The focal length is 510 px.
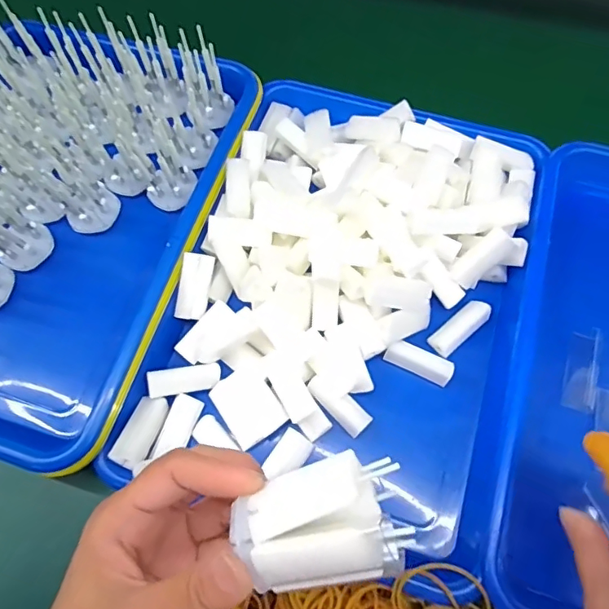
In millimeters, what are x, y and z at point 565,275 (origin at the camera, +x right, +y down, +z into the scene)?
(189, -21, 368)

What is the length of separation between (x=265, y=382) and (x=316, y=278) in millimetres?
76

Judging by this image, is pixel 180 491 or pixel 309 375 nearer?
pixel 180 491

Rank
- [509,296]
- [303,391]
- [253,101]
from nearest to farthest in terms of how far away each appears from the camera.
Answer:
[303,391] → [509,296] → [253,101]

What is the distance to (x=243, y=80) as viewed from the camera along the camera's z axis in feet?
1.315

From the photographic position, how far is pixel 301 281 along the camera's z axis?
0.333m

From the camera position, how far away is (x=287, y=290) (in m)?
0.329

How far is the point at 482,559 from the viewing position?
0.285 m

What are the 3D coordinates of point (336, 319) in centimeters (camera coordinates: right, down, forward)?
(2.2, 1.0, 34.6)

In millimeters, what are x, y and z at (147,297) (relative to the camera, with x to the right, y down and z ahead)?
(-102, -5, 331)

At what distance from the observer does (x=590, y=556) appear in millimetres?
249

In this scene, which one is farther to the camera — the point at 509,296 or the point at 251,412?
the point at 509,296

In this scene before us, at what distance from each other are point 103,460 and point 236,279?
13.9 centimetres

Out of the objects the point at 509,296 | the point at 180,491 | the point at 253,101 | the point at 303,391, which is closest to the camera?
the point at 180,491

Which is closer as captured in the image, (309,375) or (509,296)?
(309,375)

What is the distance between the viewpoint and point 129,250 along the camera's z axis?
388 millimetres

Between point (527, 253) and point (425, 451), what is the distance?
15.4 centimetres

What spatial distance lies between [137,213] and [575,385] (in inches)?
13.22

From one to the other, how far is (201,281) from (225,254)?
2.5 cm

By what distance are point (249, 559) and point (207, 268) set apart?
8.01 inches

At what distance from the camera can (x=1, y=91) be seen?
15.06 inches

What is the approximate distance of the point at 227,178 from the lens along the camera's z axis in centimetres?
37.2

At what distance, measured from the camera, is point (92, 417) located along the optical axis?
308mm
